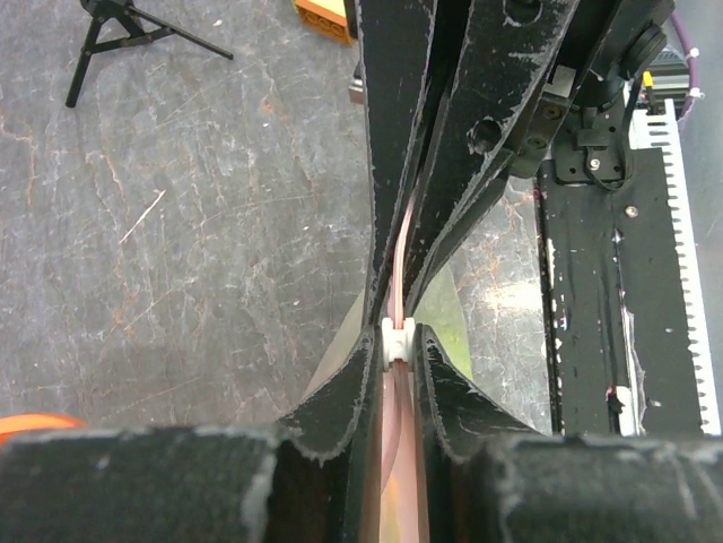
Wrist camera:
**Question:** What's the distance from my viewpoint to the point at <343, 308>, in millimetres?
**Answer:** 452

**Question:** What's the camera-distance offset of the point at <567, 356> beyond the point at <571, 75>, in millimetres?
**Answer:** 260

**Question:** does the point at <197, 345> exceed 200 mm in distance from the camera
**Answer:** yes

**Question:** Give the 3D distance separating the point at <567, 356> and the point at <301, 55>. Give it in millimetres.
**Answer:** 404

